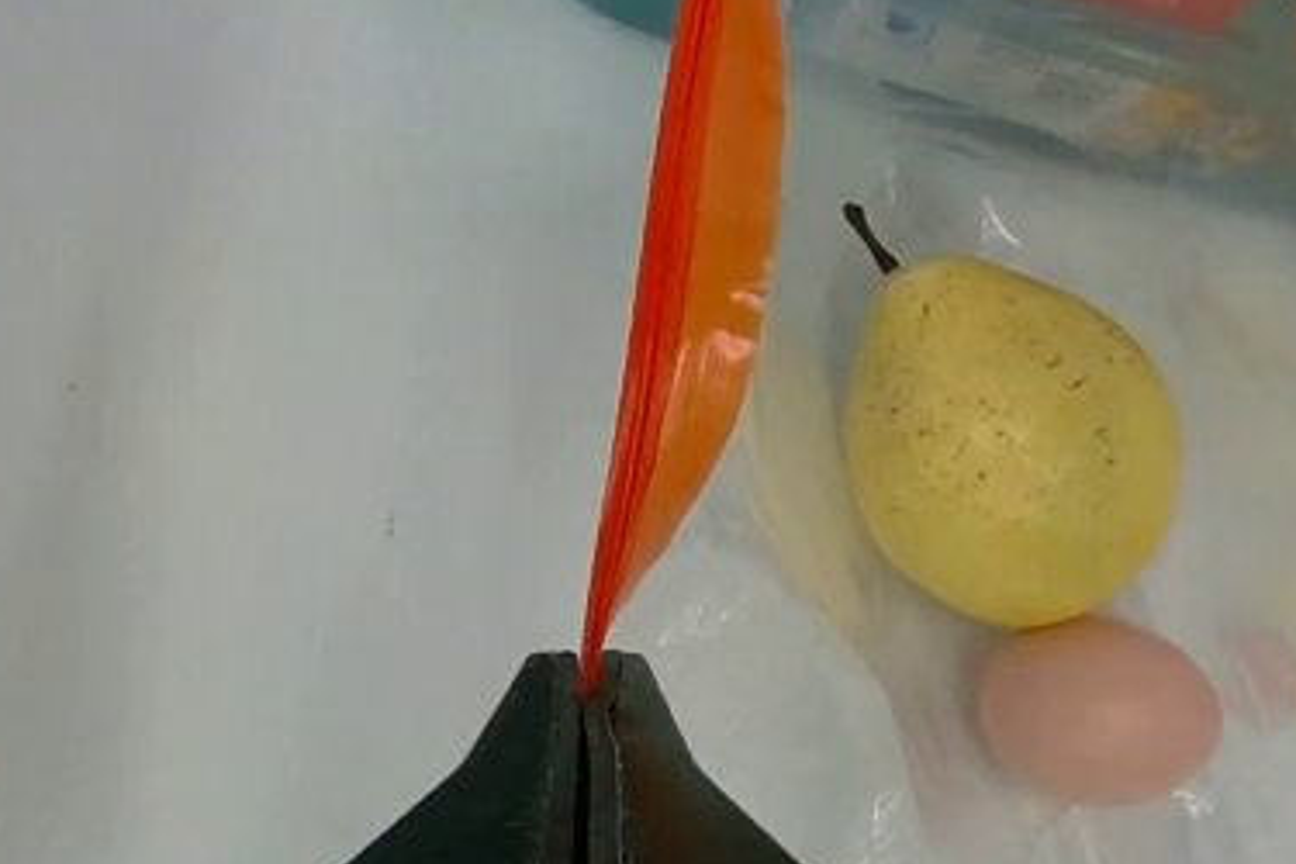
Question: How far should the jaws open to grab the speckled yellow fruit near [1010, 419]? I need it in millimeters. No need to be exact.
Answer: roughly 78 mm

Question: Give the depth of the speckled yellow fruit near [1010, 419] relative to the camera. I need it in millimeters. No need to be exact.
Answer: roughly 298 mm

